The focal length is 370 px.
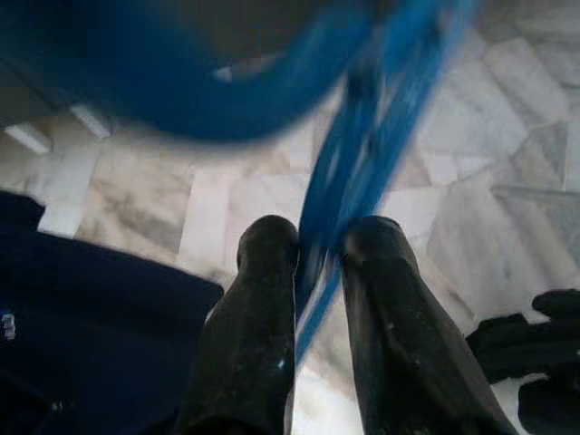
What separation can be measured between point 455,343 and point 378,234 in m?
0.03

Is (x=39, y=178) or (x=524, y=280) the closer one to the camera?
(x=524, y=280)

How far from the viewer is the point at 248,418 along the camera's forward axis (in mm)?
64

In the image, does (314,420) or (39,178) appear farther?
(39,178)

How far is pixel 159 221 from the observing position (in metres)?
0.91

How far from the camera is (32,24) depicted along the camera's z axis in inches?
3.65

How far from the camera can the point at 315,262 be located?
0.335ft

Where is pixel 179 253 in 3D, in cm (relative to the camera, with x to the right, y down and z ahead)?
(-27.6, 8.6, 87.3)

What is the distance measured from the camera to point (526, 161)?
0.83 m

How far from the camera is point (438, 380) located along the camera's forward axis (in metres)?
0.07

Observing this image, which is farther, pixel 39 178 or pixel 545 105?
pixel 39 178

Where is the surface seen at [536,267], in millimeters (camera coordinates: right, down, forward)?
(495, 104, 759)

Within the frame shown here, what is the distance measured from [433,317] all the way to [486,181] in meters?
0.87

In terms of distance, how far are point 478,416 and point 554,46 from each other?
114.2 cm

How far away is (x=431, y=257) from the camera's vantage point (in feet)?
2.58

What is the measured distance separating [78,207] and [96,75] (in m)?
0.99

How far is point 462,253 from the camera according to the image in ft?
2.57

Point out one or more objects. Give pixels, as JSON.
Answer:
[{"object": "blue hanger", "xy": [349, 172]}]
